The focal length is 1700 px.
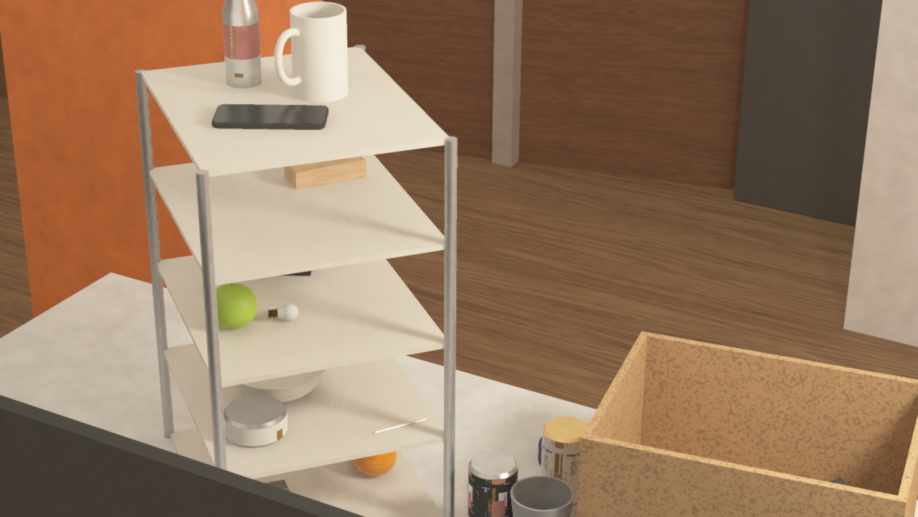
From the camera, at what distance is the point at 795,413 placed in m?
2.335

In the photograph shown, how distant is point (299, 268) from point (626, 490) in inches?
19.51

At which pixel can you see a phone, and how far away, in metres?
(270, 117), 2.114 metres

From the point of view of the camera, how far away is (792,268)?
4.835 m

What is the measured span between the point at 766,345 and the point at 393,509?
88.86 inches

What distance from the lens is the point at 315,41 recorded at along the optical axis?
2.149 meters

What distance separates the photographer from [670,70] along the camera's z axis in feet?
17.169

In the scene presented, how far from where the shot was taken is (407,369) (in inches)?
107.18

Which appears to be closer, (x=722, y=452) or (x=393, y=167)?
(x=722, y=452)

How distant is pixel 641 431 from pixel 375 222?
1.740 ft

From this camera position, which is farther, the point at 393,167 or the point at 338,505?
the point at 393,167

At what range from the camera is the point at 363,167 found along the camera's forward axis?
231.9 centimetres

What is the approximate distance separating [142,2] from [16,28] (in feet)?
1.122

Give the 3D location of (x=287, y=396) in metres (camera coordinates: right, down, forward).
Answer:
(-0.231, 0.187, 2.301)

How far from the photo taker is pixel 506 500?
2246mm

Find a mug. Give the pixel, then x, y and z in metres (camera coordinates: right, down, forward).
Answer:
(315,52), at (-0.181, -0.261, 2.156)

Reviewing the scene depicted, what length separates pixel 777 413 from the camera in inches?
92.37

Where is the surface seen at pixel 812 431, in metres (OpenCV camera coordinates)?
(0.487, 0.237, 2.338)

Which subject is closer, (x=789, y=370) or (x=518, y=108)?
(x=789, y=370)
